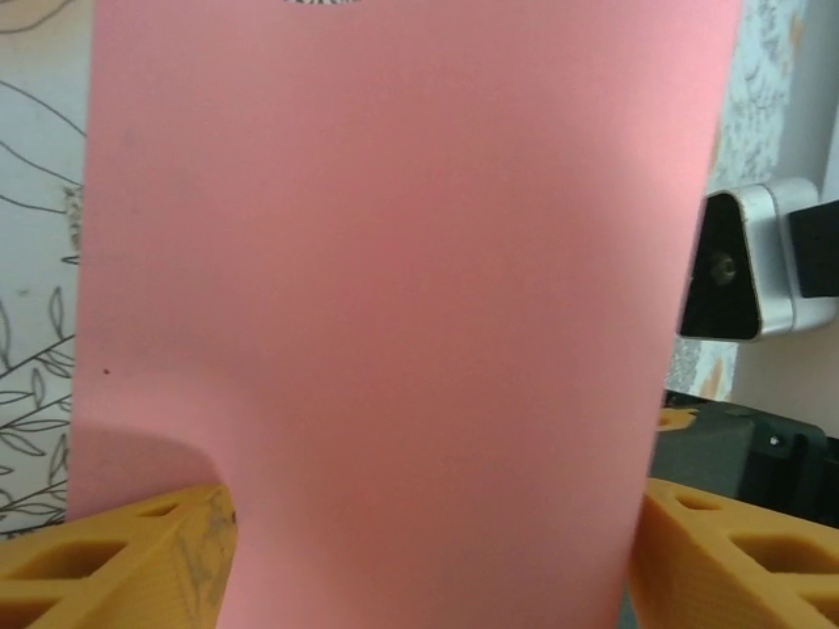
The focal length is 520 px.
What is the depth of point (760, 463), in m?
0.119
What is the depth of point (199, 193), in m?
0.082
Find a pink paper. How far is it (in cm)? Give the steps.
Position in the image: (388, 229)
Opposite edges: (80, 314), (677, 314)
Apparent size = 677 - 80 = 597 px
Physical size ≈ 8.9 cm
Depth = focal length · physical size / apparent size = 520 · 8.9 / 597 = 7.8 cm
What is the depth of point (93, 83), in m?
0.073
